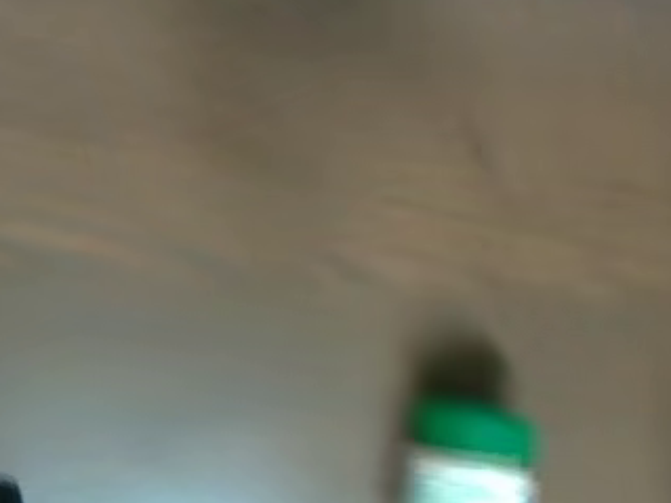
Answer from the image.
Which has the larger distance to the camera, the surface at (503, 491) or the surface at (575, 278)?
The surface at (575, 278).

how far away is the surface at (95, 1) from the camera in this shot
Around 0.380m.

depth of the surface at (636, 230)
Around 0.443m.

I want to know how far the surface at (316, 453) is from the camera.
Around 0.383m.

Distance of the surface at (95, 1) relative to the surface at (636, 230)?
Around 0.356m.

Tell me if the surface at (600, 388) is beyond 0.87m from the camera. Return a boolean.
False

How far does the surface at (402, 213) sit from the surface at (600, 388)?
Around 0.169m.

